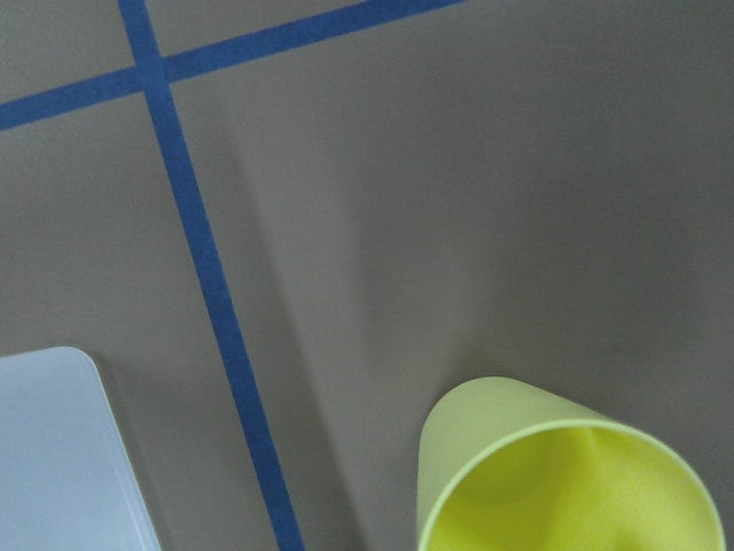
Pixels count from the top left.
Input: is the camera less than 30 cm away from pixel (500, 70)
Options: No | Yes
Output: Yes
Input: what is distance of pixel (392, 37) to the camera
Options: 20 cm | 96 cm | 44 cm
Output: 20 cm
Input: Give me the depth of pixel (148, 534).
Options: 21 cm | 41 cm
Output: 21 cm
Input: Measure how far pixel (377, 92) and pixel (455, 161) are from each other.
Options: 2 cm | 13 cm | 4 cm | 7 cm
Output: 4 cm
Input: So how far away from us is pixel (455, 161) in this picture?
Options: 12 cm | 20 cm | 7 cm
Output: 20 cm
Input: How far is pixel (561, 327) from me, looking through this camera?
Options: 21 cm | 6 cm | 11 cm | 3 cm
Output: 21 cm
